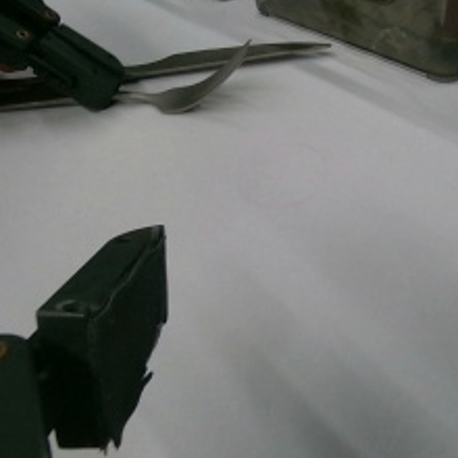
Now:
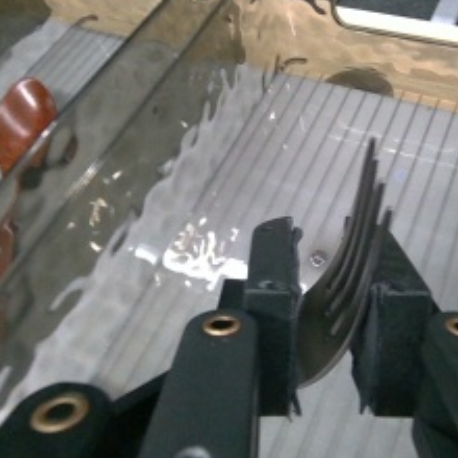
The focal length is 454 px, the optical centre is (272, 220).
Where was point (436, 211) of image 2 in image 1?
out of view
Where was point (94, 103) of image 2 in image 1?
out of view
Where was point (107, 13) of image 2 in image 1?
out of view
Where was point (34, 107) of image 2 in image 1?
out of view
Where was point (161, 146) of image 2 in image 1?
out of view
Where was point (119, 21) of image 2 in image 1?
out of view
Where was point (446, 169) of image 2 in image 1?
out of view
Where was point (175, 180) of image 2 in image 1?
out of view
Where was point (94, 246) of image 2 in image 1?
out of view
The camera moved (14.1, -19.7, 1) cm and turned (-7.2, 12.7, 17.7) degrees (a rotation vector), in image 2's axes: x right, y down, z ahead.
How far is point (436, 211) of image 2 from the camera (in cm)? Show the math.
Match in image 1: out of view, so can't triangulate
Depth ≈ 22.3 cm
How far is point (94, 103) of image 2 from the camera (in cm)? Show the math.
Match in image 1: out of view, so can't triangulate
Depth ≈ 19.8 cm
